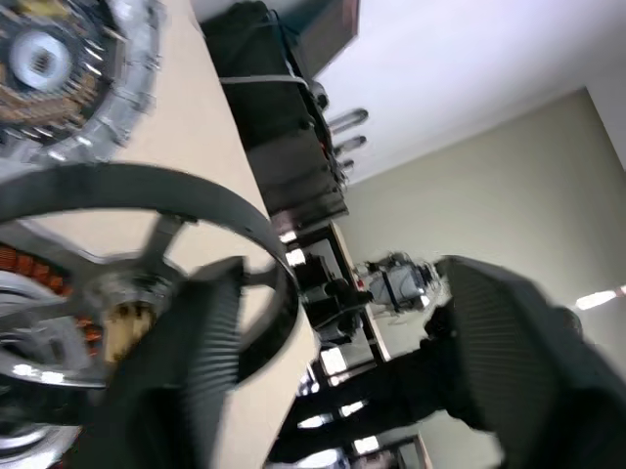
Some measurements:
How far back from the lens is point (131, 282), in cm? Just the number.
Answer: 11.7
How far back from point (46, 165) is point (239, 148) along the optical axis, in cm? Just the number.
Answer: 54.4
distance from camera to point (54, 198), in cm? Just the number.
Answer: 8.1
How far does the camera sit from point (26, 305), in cm? Just the number.
Answer: 12.0
Depth estimate for point (573, 452), please. In cm, please. Just the number.
Answer: 6.5
